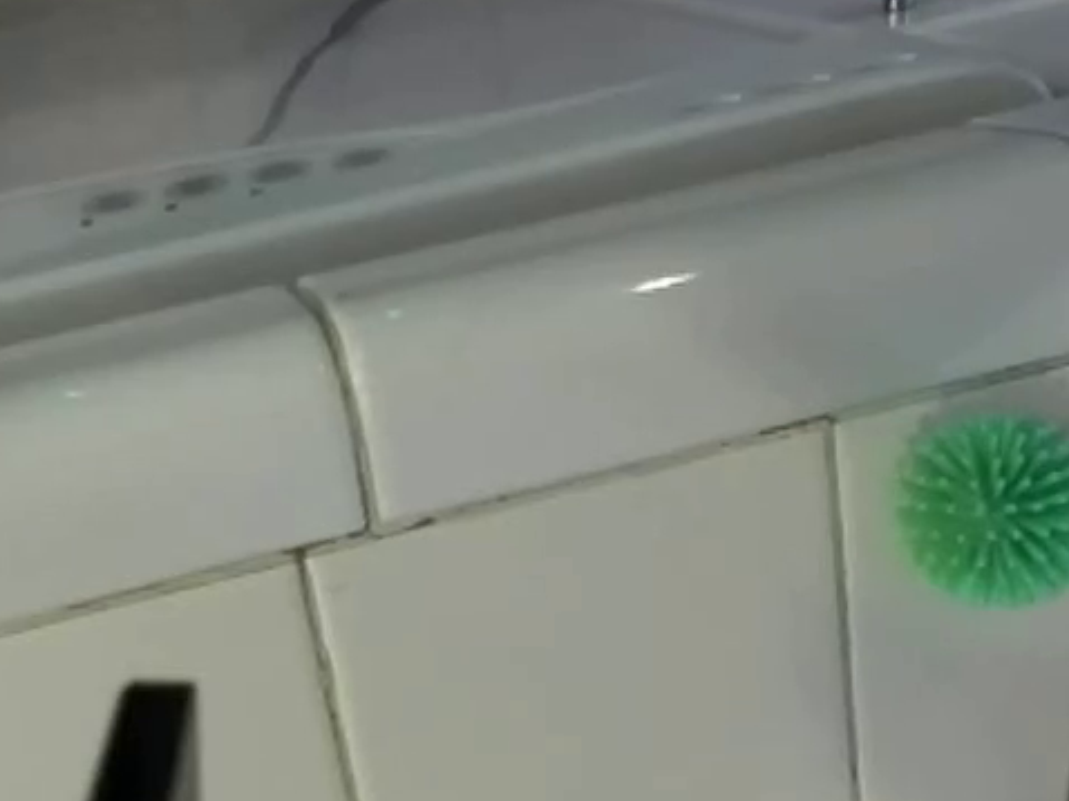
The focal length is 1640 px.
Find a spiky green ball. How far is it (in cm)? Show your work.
Pixel: (1003, 504)
Opposite edges: (1001, 417), (1001, 607)
Size in the image = 607 - 417 = 190 px
Actual size ~ 3.7 cm
Depth = focal length * actual size / size in the image = 1640 * 3.7 / 190 = 31.9 cm
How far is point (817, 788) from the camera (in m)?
0.367
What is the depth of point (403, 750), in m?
0.343
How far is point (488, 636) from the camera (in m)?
0.337
